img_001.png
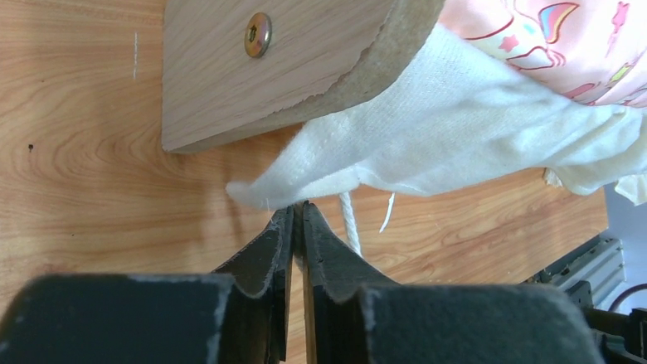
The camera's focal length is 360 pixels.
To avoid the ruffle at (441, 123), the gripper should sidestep left.
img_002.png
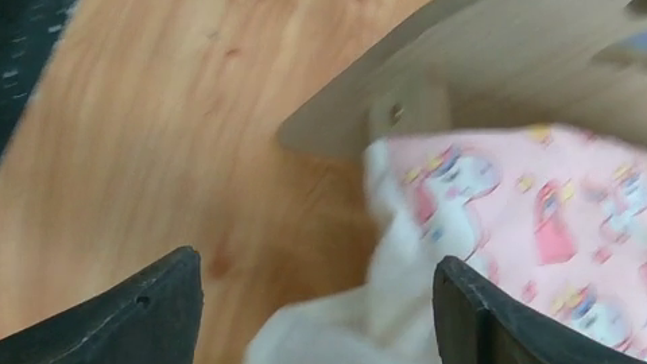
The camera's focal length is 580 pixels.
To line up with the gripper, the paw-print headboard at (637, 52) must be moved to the left in this image.
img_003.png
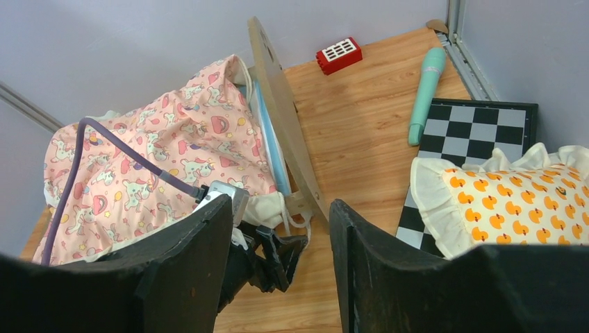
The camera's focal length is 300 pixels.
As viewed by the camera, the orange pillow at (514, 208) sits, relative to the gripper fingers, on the right.
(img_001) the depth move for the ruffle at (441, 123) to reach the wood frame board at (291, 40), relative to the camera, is closer
